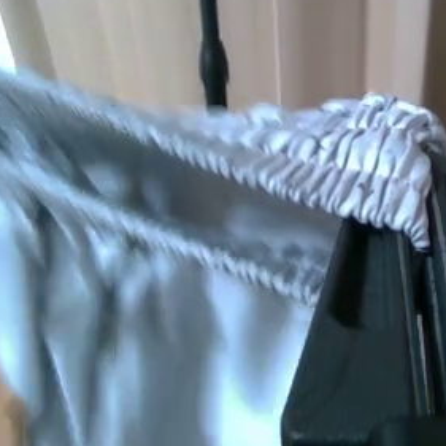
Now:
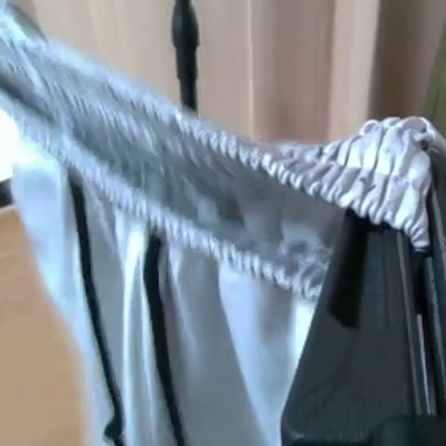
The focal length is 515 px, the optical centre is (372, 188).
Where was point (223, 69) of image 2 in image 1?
[250, 100]
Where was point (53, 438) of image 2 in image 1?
out of view
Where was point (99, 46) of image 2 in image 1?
[120, 80]
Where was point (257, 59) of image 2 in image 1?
[288, 89]
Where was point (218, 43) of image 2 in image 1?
[245, 74]
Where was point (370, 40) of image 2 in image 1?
[413, 70]
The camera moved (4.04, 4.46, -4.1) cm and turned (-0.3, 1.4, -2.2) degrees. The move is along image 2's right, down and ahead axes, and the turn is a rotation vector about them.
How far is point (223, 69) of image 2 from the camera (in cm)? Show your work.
In image 1: (250, 100)
Lens distortion: small
Corrected for the turn = (250, 100) rotated by (0.3, -1.4, 2.2) degrees = (240, 92)
Disparity in y = 92 − 69 = 23 px
Pixels from centre = 92 − 188 = -96 px
Depth = (focal length × move down − pixels from centre × move ahead) / disparity = (515 × 4.46 − (-96) × (-4.1)) / 23 = (2296.9 − 393.6) / 23 = 1903.3 / 23 = 82.8 cm
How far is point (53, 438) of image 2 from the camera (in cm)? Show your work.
In image 1: out of view, so can't triangulate
Estimated depth ≈ 97.4 cm
